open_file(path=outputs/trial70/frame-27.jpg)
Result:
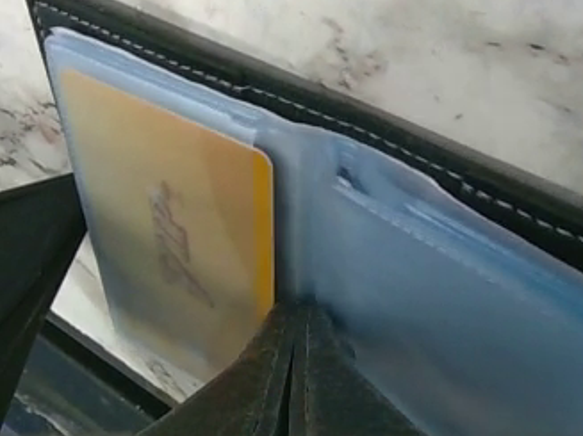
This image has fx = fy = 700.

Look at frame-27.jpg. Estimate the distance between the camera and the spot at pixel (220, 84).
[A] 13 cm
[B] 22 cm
[A]
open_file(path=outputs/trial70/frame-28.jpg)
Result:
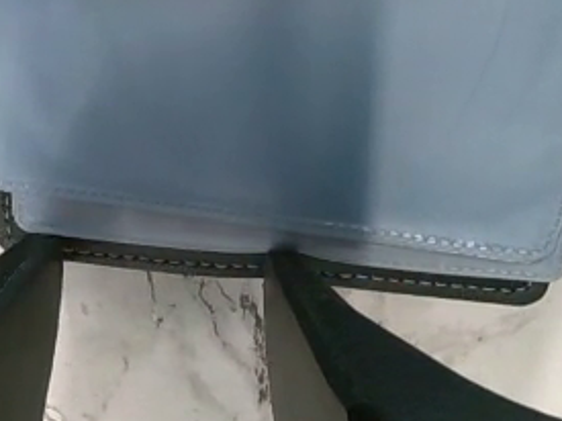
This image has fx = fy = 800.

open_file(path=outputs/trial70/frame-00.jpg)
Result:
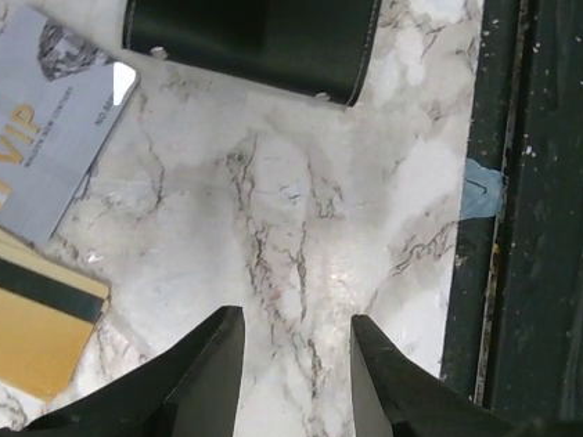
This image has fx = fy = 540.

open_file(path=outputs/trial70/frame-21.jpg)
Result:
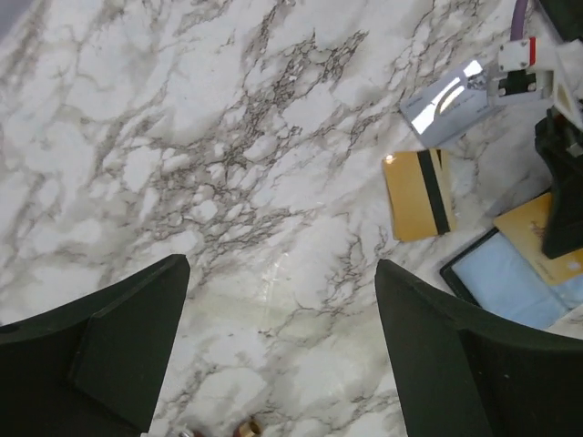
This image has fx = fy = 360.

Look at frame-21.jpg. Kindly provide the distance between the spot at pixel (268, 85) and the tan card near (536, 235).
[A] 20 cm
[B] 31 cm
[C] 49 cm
[B]
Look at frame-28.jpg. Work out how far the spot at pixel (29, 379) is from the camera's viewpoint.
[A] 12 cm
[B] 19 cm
[A]
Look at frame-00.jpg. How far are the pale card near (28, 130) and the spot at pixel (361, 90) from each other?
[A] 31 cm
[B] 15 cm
[B]
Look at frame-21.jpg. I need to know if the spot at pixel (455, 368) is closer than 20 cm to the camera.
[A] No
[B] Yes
[B]
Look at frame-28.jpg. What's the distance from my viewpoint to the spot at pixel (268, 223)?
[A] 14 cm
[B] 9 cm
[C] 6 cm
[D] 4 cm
[A]
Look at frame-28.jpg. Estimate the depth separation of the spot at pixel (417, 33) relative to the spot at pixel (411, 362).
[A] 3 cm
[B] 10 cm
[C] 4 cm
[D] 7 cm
[A]
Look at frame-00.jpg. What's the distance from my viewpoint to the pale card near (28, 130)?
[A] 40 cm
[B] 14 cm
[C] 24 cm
[C]
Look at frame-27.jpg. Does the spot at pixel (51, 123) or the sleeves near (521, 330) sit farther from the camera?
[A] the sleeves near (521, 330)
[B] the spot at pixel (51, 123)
[B]
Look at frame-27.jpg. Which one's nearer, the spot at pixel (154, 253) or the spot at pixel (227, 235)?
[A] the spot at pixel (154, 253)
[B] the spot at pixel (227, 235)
[B]
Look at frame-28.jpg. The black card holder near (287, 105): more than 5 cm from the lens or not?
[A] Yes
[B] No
[A]
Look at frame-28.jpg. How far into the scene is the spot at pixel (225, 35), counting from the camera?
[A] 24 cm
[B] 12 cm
[B]
